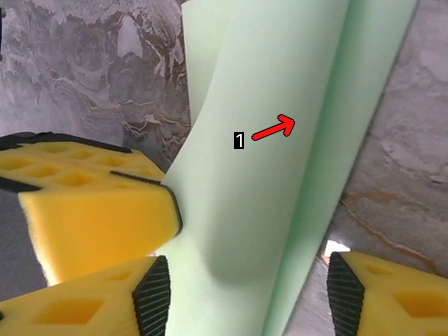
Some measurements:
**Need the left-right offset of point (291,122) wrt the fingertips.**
0.010 m to the right.

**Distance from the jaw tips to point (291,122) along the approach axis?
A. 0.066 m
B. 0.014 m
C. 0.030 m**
B

